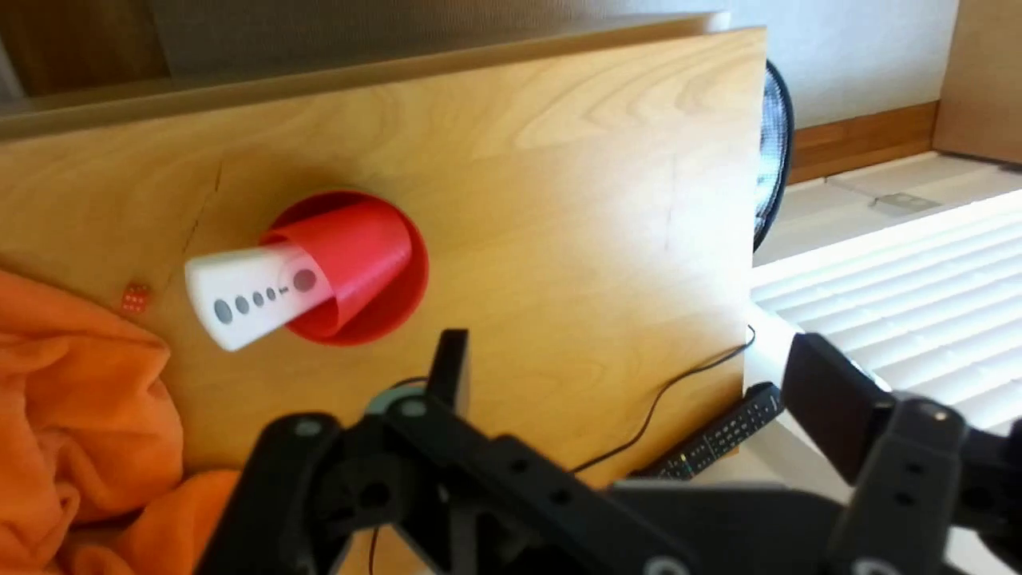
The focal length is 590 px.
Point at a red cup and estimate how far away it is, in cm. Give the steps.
Location: (356, 234)
Edge pixels: (326, 193), (374, 339)
Apparent size = sqrt((374 - 326)**2 + (339 - 193)**2) = 154 px
Physical size ~ 10.9 cm
Distance from the camera = focal length * physical size / apparent size = 590 * 10.9 / 154 = 41.8 cm
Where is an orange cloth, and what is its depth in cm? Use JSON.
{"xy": [90, 424], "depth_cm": 41.2}
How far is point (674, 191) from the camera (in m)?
0.543
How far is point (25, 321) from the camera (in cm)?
39.8
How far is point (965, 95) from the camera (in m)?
1.520
